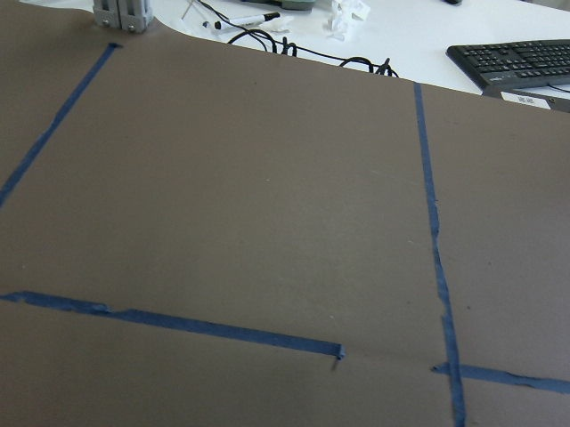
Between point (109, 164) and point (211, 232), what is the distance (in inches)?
4.96

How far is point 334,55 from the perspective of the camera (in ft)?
2.553

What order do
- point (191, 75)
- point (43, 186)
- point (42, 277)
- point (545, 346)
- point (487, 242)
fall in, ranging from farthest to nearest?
point (191, 75), point (487, 242), point (43, 186), point (545, 346), point (42, 277)

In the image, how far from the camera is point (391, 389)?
0.305 meters

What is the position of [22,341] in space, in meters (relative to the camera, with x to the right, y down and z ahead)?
(-0.183, 0.090, 0.286)

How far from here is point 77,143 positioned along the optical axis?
408 millimetres

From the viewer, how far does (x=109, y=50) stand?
1.673ft

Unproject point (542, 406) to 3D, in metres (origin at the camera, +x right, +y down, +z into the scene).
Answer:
(0.197, 0.149, 0.314)

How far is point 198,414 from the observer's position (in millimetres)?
275

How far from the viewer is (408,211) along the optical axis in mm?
420

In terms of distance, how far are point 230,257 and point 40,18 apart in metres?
0.435

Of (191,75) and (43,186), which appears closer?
(43,186)

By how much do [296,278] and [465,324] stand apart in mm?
148

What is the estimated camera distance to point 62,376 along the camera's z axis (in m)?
0.276

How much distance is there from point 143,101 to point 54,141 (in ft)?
0.342

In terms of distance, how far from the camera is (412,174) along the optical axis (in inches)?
17.93

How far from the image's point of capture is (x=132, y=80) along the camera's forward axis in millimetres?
481

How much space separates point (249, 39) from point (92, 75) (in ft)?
1.184

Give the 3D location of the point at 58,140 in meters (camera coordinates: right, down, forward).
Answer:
(-0.225, -0.070, 0.406)

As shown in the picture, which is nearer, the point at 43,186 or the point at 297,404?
the point at 297,404

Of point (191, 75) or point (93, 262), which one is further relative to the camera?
point (191, 75)

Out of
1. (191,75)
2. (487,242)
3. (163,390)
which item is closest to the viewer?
(163,390)

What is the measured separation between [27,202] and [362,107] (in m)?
0.380
